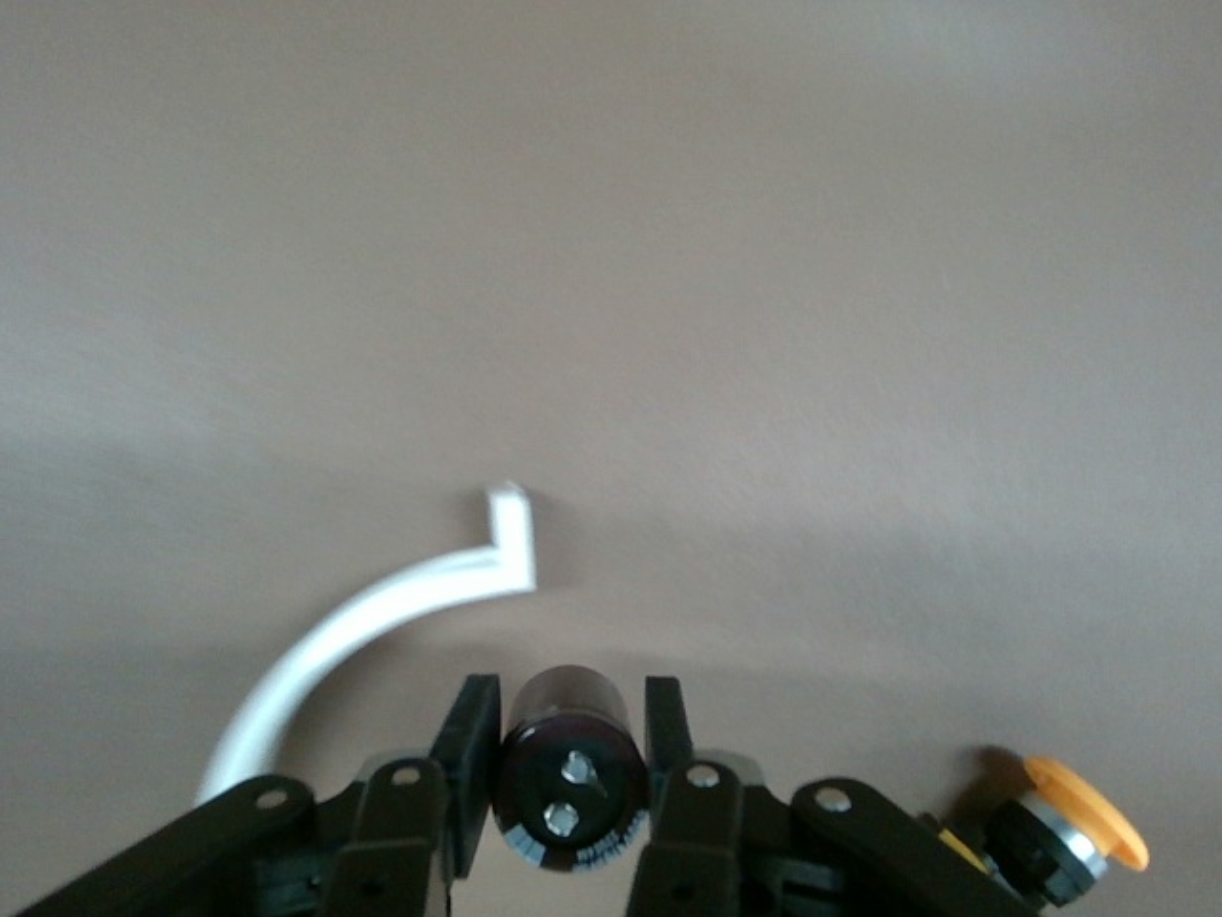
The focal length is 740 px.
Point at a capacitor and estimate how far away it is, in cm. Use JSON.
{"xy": [569, 801], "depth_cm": 13.7}
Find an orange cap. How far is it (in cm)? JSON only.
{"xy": [1083, 807], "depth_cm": 22.4}
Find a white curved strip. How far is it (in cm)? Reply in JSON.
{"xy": [489, 572], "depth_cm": 19.2}
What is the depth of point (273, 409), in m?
0.208
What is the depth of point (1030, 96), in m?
0.251
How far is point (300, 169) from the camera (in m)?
0.213
